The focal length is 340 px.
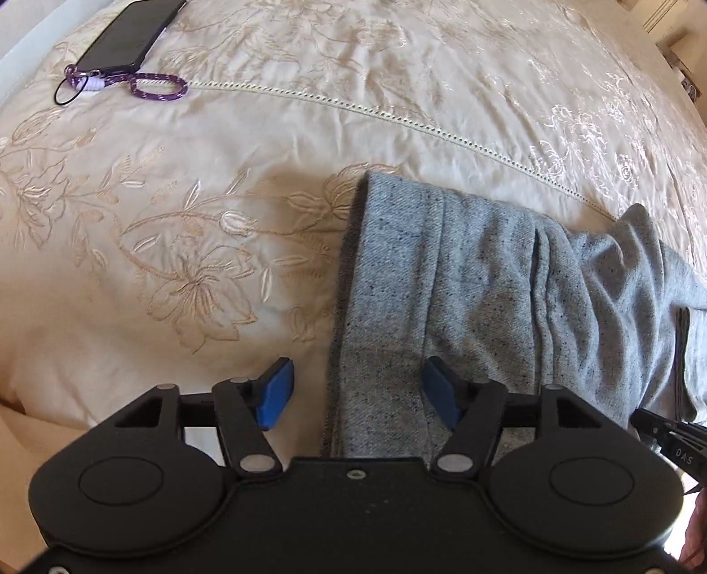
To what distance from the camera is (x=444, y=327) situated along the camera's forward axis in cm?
14.3

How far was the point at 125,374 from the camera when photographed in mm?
133

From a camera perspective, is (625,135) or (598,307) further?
(625,135)

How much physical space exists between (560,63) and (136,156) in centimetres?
52.1

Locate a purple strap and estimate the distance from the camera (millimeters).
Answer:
[157,85], 187 millimeters

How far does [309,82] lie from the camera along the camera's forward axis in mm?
211

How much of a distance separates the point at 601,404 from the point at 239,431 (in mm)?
215

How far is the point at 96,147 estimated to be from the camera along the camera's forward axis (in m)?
0.160

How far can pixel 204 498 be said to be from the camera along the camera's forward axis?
1.87 inches

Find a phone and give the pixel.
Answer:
(130,32)

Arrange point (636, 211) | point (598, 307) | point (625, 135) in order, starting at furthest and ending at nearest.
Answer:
1. point (625, 135)
2. point (636, 211)
3. point (598, 307)

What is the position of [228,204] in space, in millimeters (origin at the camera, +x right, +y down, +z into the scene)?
(-69, -45, 171)

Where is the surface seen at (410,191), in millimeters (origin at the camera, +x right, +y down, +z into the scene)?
(27, -46, 154)

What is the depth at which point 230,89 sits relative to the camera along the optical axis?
19.7 cm

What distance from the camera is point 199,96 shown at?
0.624ft

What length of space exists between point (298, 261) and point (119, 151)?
0.473 feet

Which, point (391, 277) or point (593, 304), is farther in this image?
point (593, 304)

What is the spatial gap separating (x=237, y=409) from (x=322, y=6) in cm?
35.1

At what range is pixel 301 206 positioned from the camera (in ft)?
0.591
